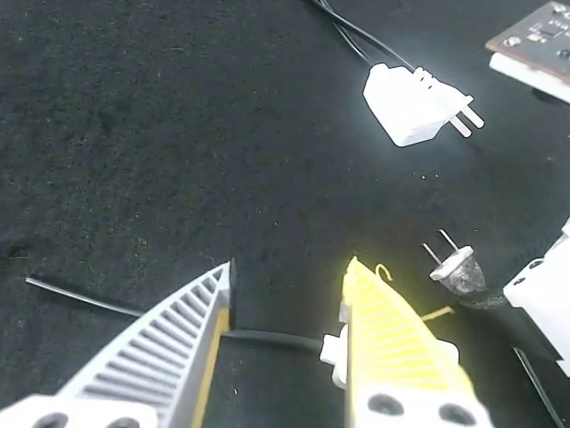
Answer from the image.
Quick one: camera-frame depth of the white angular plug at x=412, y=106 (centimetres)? Around 24.6 centimetres.
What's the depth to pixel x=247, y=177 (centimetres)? Estimated at 22.7 centimetres.
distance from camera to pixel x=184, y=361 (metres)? 0.086 metres or so.
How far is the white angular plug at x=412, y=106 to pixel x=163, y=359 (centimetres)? That's roughly 21.0 centimetres.
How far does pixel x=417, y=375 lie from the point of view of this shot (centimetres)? The depth is 8.2 centimetres.
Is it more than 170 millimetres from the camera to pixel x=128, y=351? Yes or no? No.
